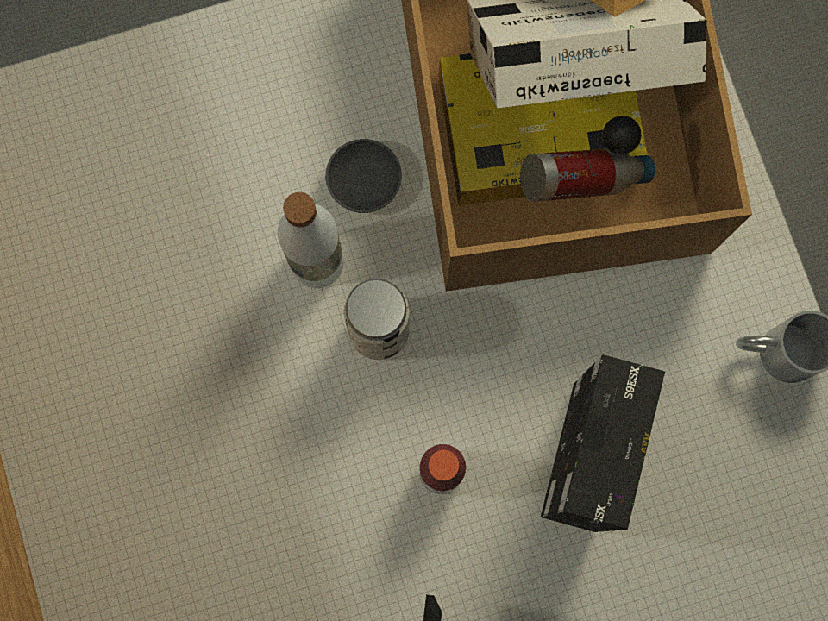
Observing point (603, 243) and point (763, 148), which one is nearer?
point (603, 243)

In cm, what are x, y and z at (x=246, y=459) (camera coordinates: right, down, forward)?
(-18.1, 16.1, 136.8)

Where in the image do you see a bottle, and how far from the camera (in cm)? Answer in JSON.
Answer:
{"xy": [310, 241], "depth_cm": 123.9}

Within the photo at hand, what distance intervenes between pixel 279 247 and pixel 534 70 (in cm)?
36.4

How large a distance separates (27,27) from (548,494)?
149.4 cm

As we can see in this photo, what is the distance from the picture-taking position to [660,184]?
1.42 metres

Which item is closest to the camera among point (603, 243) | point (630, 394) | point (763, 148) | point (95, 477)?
point (630, 394)

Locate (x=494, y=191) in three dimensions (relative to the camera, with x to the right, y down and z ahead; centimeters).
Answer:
(8.8, -12.9, 137.8)

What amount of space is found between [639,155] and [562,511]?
0.41 metres

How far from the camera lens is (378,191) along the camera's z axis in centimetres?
141.9

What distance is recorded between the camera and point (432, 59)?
144.9 cm

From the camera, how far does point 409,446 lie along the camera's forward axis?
137.1 centimetres

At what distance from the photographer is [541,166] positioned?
1.27 m

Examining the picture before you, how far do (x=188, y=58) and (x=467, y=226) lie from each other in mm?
375

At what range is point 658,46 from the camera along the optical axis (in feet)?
4.01

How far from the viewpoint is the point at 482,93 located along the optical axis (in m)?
1.38

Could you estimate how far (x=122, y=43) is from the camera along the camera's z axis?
1455mm

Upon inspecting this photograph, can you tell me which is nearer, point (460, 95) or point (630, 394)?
point (630, 394)

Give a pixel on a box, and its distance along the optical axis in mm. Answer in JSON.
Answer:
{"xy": [583, 48], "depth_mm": 1216}
